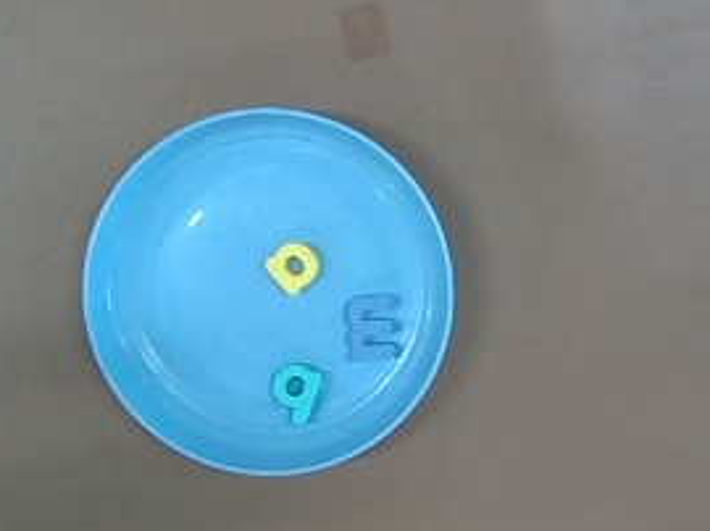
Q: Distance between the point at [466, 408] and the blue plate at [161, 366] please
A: 17.1 cm
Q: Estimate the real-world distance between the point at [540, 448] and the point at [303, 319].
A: 15.2 cm
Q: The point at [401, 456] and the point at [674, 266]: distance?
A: 18.7 cm
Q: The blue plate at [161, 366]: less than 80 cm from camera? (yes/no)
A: yes
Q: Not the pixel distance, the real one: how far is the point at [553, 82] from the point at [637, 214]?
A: 8.7 cm
